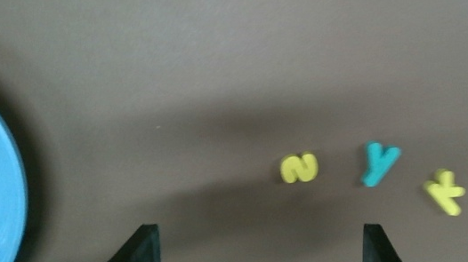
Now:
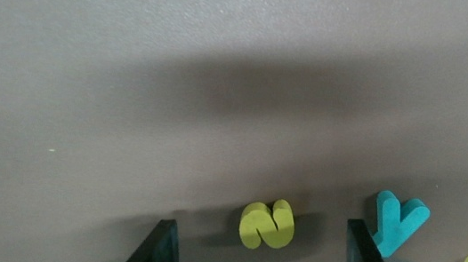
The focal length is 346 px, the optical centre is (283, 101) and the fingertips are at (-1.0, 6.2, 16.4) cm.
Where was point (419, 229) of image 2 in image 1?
[394, 161]
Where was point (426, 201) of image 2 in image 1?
[397, 145]
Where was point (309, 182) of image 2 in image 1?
[323, 137]
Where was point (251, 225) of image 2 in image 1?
[288, 167]
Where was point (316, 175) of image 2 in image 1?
[327, 132]
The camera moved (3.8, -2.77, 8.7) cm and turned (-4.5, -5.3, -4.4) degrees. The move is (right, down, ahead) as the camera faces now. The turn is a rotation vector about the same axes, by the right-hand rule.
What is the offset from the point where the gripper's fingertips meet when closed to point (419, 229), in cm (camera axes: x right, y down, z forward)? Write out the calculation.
Match in image 1: (394, 161)
Lens distortion: small
Corrected for the turn = (394, 161) rotated by (4.5, 5.3, 4.4) degrees = (425, 145)
Disparity in y = 145 - 229 = -84 px
Pixels from centre = 145 - 101 = 44 px
Depth = (focal length * move down - pixels from centre * move ahead) / disparity = (346 * (-2.77) - 44 * 8.7) / (-84) = (-958.42 - 382.8) / (-84) = -1341.22 / (-84) = 16.0 cm
Right of the camera = (x - centre x) * depth / focal length = (419 - 283) * 16.0 / 346 = 6.3 cm
Down from the camera = (y - centre y) * depth / focal length = (229 - 101) * 16.0 / 346 = 5.9 cm
Offset = (right, down, depth) - fingertips = (6.3, 5.9, 16.0) - (-1.0, 6.2, 16.4) = (7.3, -0.3, -0.4) cm
Would the fingertips close on that exact spot? no
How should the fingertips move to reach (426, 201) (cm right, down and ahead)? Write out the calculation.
Match in image 1: (397, 145)
Lens distortion: small
Corrected for the turn = (397, 145) rotated by (4.5, 5.3, 4.4) degrees = (430, 129)
Disparity in y = 129 - 201 = -72 px
Pixels from centre = 129 - 101 = 28 px
Depth = (focal length * move down - pixels from centre * move ahead) / disparity = (346 * (-2.77) - 28 * 8.7) / (-72) = (-958.42 - 243.6) / (-72) = -1202.02 / (-72) = 16.7 cm
Right of the camera = (x - centre x) * depth / focal length = (426 - 283) * 16.7 / 346 = 6.9 cm
Down from the camera = (y - centre y) * depth / focal length = (201 - 101) * 16.7 / 346 = 4.8 cm
Offset = (right, down, depth) - fingertips = (6.9, 4.8, 16.7) - (-1.0, 6.2, 16.4) = (7.9, -1.4, 0.3) cm
Would the fingertips close on that exact spot? no
